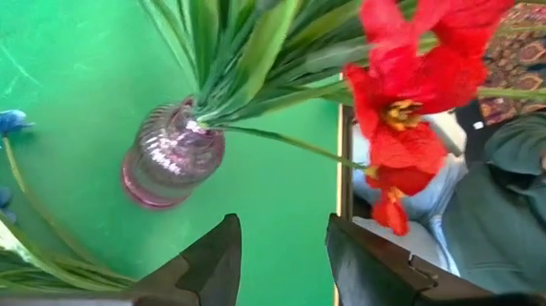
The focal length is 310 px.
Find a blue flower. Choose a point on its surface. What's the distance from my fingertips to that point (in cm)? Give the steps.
Where the fingertips would meet: pixel (287, 228), depth ~ 11.0 cm
Blue flower: pixel (6, 122), depth ~ 21.8 cm
Ahead = object depth - fingertip depth = 21.8 - 11.0 = 10.8 cm
Right of the fingertips ~ -19.0 cm
Down from the fingertips ~ -5.6 cm
Distance = sqrt(ahead**2 + right**2 + down**2) = sqrt(10.8**2 + (-19.0)**2 + (-5.6)**2) = 22.6 cm
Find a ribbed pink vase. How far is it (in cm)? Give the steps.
Pixel: (176, 152)
Opposite edges: (140, 127), (197, 186)
Span in pixels = sqrt((197 - 140)**2 + (186 - 127)**2) = 82 px
Actual span ~ 5.5 cm
Depth = focal length * actual span / span in pixels = 310 * 5.5 / 82 = 20.8 cm
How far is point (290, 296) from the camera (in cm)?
31.0
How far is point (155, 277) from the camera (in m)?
0.063
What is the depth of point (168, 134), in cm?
19.4
